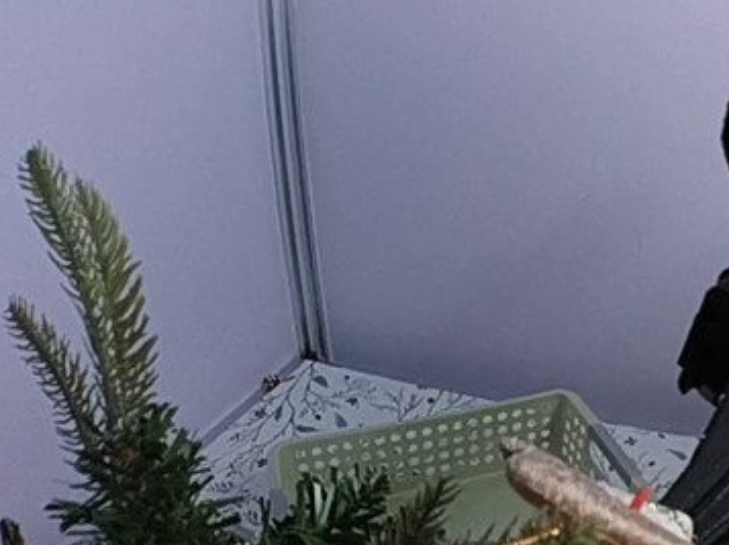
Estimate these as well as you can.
Of the spot at pixel column 536, row 105 and the spot at pixel column 272, row 290, the one farther from the camera is the spot at pixel column 272, row 290.
The spot at pixel column 478, row 480 lies at roughly 66 cm from the camera.
The spot at pixel column 421, row 468 sits 66 cm from the camera.
A straight line from the spot at pixel column 331, row 74 to the spot at pixel column 644, row 535 would be 75 cm long.
Along the optical axis, the spot at pixel column 331, row 74 is offset behind the spot at pixel column 644, row 535 by 69 cm.
Between the spot at pixel column 478, row 480 and the spot at pixel column 421, row 468, the distance is 6 cm.
The distance from the spot at pixel column 717, row 333 to the spot at pixel column 536, row 105 is 53 cm.
Seen from the camera, the spot at pixel column 717, row 333 lies at a depth of 21 cm.
